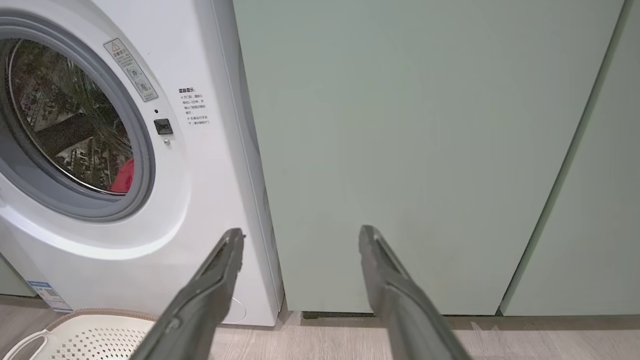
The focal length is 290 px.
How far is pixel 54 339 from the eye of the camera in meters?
0.492

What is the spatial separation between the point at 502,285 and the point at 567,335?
0.888 ft

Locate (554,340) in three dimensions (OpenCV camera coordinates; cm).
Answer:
(51.0, 34.8, 61.6)

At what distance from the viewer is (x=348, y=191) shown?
1.415 ft

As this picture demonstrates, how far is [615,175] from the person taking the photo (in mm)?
409

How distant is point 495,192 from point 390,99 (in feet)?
0.711

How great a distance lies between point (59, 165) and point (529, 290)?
96.4 centimetres

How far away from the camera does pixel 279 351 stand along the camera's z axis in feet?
1.968

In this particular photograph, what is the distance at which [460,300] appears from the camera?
0.558 m

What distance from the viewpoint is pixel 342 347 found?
0.610 metres

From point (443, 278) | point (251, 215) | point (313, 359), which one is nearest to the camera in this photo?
point (251, 215)

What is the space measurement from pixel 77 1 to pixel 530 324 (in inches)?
39.44

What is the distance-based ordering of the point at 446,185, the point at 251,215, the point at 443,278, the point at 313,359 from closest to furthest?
the point at 446,185, the point at 251,215, the point at 443,278, the point at 313,359

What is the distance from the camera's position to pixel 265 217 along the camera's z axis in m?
0.482

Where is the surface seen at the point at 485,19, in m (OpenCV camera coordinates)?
(0.177, -0.172, 0.316)

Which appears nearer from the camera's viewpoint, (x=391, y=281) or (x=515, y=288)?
(x=391, y=281)

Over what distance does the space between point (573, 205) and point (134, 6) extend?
0.645 m

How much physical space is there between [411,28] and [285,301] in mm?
629

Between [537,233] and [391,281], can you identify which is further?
[537,233]

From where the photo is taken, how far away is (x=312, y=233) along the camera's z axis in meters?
0.475

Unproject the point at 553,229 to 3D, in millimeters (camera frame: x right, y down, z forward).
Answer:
(368, 78, 462)

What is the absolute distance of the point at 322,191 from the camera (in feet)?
1.417
